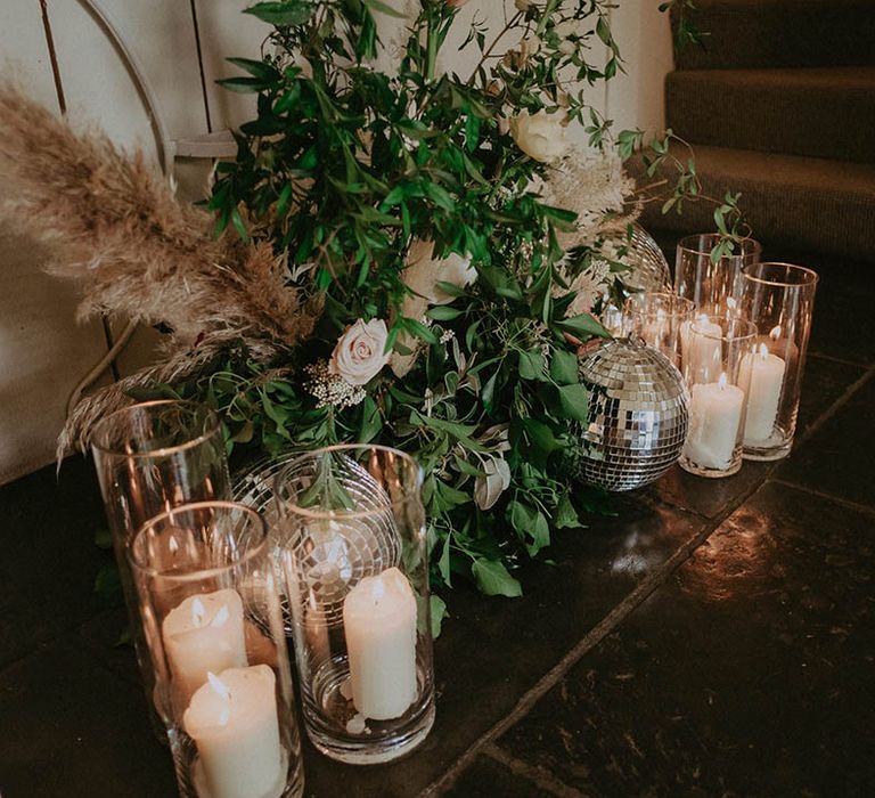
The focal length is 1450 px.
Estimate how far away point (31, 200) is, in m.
1.258
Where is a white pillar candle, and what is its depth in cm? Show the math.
Pixel: (382, 644)
Edge pixels: (381, 573), (383, 719)
Apparent size = sqrt((383 - 381)^2 + (719 - 573)^2) = 146 px
Actual size: about 13.4 cm
Distance = focal length * actual size / apparent size = 1450 * 13.4 / 146 = 133.1 cm
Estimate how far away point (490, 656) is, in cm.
147.5
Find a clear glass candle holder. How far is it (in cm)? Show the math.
Pixel: (154, 478)
Edge pixels: (156, 733), (168, 400)
Apparent size = sqrt((168 - 156)^2 + (733 - 400)^2) = 333 px
Actual size: about 31.7 cm
Distance = focal length * actual size / apparent size = 1450 * 31.7 / 333 = 138.0 cm
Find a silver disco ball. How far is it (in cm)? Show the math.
Pixel: (630, 416)
Edge pixels: (622, 489), (638, 341)
Apparent size = sqrt((638 - 622)^2 + (489 - 341)^2) = 149 px
Actual size: about 17.1 cm
Distance = focal length * actual size / apparent size = 1450 * 17.1 / 149 = 166.4 cm
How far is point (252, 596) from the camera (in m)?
1.267
